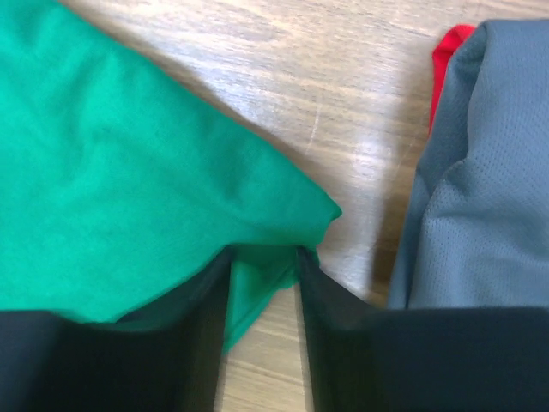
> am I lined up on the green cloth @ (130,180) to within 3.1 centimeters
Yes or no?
no
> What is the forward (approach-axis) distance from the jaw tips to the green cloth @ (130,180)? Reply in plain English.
4.1 centimeters.
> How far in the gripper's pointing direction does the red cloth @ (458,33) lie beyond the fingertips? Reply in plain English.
About 5.9 centimeters.
